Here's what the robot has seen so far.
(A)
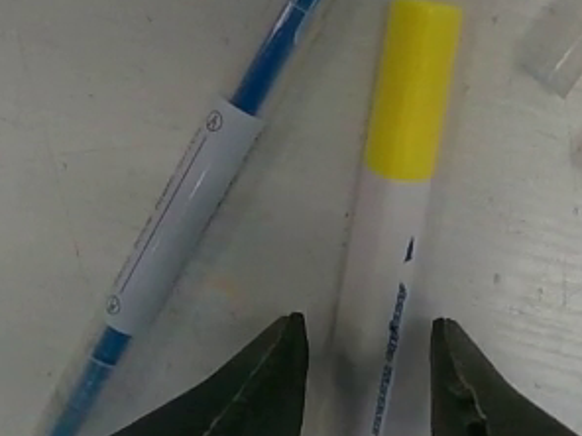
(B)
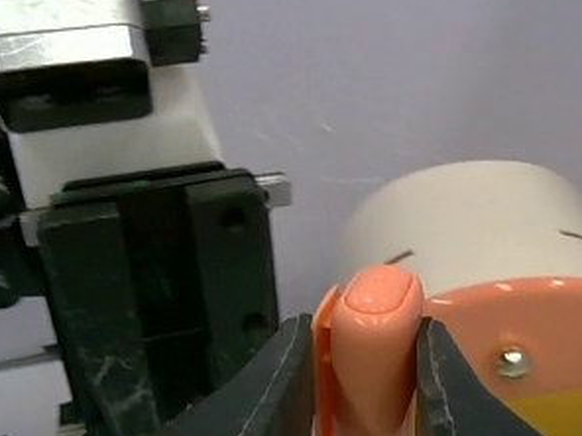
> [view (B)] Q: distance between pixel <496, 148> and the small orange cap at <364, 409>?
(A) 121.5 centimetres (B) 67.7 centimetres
B
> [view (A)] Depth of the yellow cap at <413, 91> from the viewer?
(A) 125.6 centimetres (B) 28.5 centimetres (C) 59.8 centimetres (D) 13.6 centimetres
D
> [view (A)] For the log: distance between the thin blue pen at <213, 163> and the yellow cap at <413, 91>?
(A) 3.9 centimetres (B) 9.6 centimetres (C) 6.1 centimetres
A
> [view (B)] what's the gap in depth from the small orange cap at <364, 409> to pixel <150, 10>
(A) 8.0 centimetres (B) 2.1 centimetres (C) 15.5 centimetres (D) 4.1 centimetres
A
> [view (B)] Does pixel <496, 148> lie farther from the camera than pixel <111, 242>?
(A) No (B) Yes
B
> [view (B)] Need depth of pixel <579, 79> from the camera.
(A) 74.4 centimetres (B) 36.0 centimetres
A
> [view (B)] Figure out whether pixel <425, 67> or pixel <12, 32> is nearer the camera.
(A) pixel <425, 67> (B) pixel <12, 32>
B
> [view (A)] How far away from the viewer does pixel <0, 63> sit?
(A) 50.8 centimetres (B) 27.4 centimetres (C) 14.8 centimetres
C
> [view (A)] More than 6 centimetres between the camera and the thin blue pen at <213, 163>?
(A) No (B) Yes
B
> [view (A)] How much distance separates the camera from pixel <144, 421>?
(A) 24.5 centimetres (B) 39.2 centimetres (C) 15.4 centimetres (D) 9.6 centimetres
D
